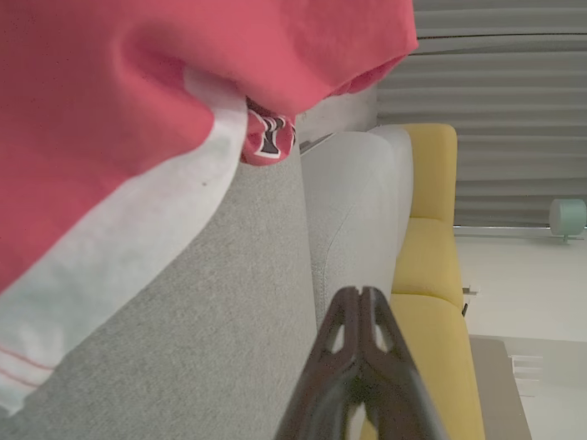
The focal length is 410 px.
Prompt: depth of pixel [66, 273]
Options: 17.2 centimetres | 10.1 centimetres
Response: 10.1 centimetres

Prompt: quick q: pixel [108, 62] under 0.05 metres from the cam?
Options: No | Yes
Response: No

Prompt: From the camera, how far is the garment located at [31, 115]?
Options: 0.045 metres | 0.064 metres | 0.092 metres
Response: 0.092 metres

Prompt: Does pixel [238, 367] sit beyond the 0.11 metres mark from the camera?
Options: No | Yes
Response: Yes

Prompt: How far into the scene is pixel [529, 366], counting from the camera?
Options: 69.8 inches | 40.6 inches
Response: 69.8 inches

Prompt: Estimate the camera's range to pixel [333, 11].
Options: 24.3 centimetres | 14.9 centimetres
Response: 14.9 centimetres

